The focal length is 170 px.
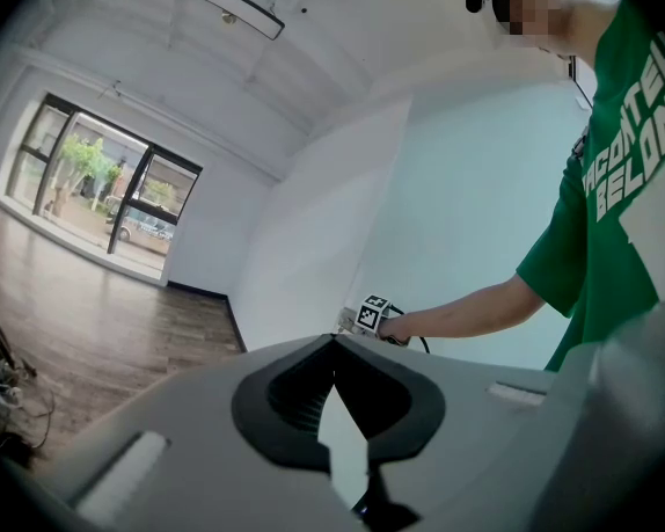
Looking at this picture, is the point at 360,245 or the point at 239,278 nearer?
the point at 360,245

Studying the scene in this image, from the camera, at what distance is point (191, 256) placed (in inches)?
82.41

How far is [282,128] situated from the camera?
7.309 ft

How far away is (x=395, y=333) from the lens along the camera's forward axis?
441mm

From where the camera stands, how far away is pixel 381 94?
1269mm

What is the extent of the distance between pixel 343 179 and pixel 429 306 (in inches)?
41.19

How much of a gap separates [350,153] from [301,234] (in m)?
0.769

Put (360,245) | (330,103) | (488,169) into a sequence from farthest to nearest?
(330,103)
(360,245)
(488,169)

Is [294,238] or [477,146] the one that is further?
[294,238]

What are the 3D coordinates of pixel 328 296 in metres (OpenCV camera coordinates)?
(-0.022, 0.163, 0.937)

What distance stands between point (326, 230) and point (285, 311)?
0.627 metres

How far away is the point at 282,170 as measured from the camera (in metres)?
2.329

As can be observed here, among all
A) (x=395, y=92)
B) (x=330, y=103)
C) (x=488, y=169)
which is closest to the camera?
(x=488, y=169)

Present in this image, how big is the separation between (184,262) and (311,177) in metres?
2.107

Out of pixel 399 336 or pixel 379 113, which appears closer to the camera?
pixel 399 336

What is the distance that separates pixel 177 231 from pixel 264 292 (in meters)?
1.700

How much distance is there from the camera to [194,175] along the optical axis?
1934 mm

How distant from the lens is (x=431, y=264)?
530 millimetres

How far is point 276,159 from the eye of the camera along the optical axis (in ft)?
7.568

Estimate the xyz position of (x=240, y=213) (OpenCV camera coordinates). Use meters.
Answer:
(-1.352, -0.746, 2.315)

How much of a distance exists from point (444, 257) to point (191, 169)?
303.5 cm

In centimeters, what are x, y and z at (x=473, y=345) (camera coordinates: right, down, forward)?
(39.5, 23.5, 39.8)

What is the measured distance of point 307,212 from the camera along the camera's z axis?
139.0 centimetres
